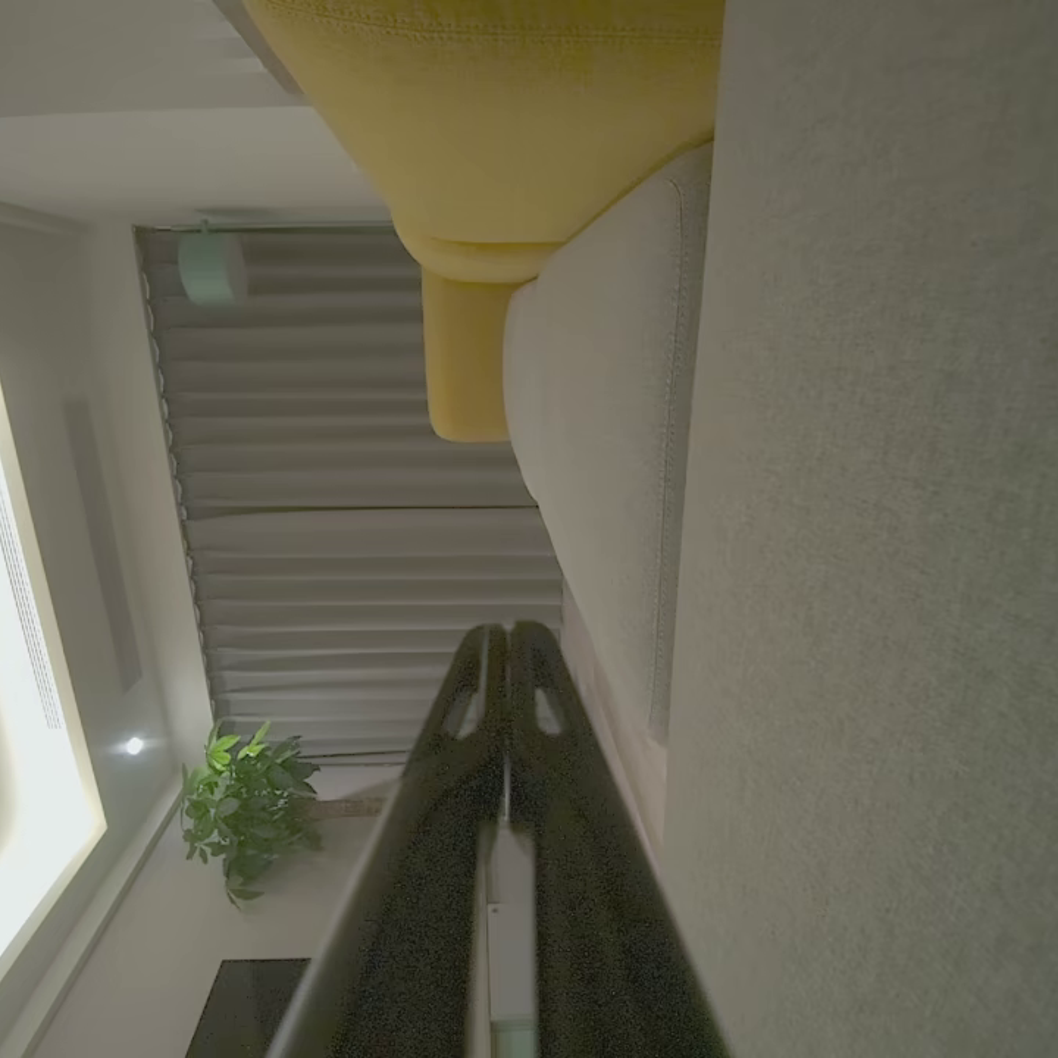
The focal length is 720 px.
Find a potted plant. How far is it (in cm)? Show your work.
Position in the image: (247, 788)
Endpoints: (205, 748), (287, 852)
Apparent size = √((287 − 205)² + (852 − 748)²) = 132 px
Physical size ≈ 67.3 cm
Depth = focal length × physical size ÷ apparent size = 720 × 67.3 ÷ 132 = 367.1 cm
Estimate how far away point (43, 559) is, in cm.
317.2
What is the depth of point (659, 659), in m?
0.683
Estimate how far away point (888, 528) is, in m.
0.202
